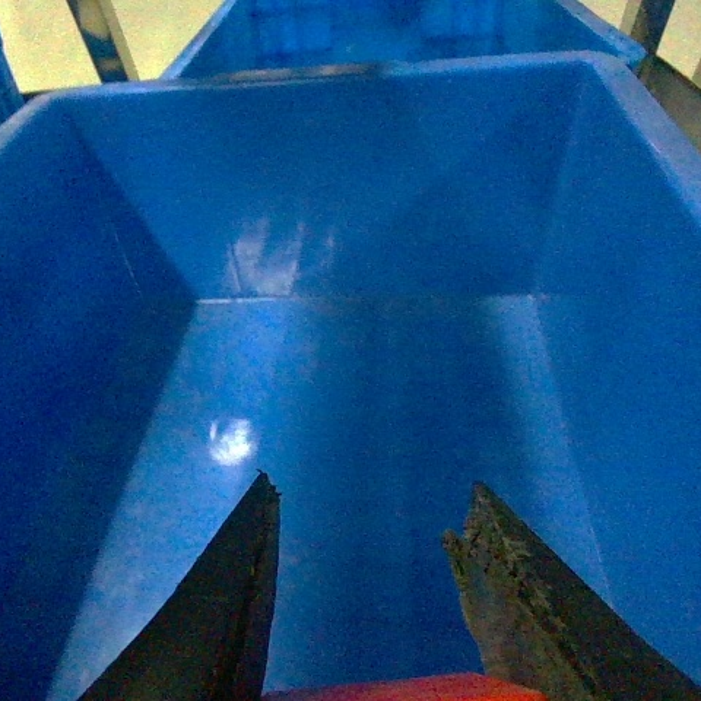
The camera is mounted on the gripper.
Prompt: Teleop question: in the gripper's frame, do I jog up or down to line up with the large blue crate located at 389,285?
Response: down

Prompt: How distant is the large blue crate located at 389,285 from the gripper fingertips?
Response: ~37.0 cm

